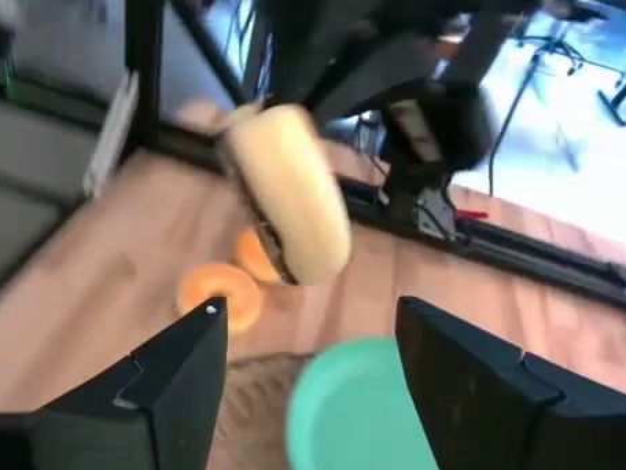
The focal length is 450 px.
Q: lateral offset of the small donut located at <216, 281> from the end effector's fingertips. Report lengths in cm.
Answer:
Left by 7.7 centimetres.
In this image, how far are the gripper's fingertips from the green plate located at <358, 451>, in cm?
Answer:
32.2 centimetres.
how much further forward from the gripper tips to the small donut located at <216, 281>
Report lengths in cm.
Answer:
33.1 centimetres.
